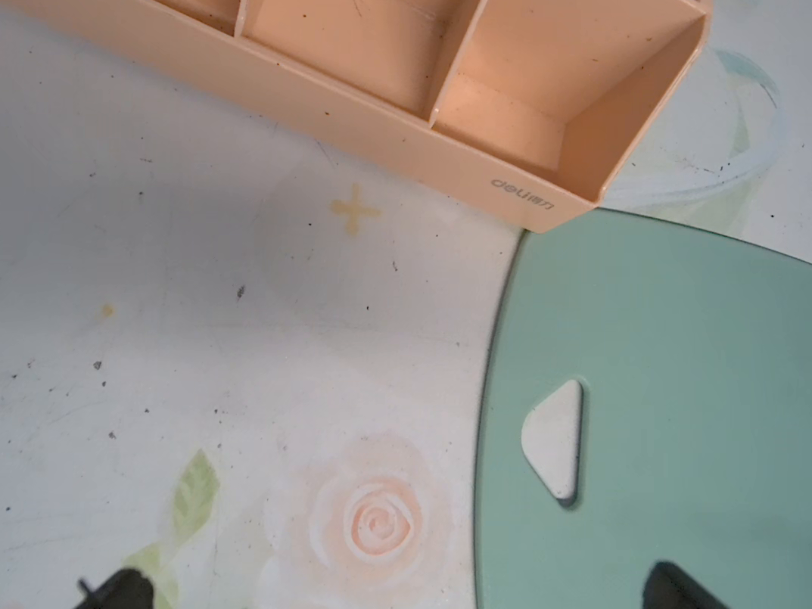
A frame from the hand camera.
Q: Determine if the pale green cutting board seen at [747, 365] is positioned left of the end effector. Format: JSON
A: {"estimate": false}
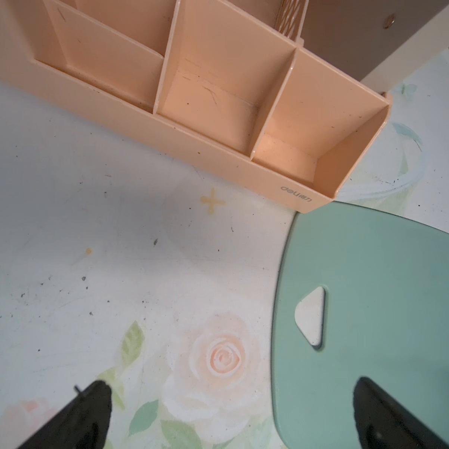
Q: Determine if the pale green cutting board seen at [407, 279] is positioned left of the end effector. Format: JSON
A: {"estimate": false}
